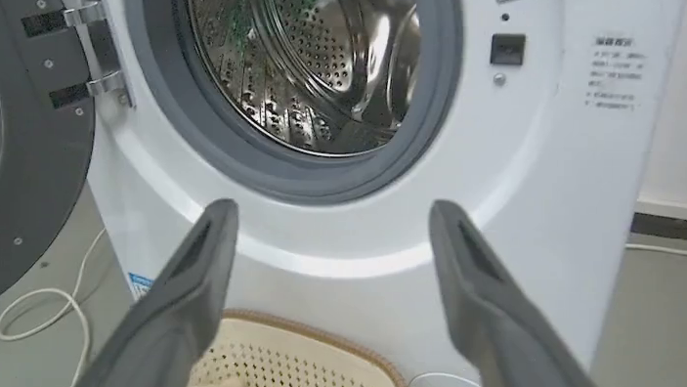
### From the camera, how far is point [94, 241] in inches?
41.1 inches

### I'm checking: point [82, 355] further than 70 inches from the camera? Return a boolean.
false

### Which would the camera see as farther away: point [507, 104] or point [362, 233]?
point [362, 233]

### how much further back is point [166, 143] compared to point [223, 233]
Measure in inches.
17.6 inches

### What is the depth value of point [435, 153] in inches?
16.3 inches

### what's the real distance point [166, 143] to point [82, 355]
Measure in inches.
17.0 inches

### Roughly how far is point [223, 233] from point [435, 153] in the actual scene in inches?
13.0 inches

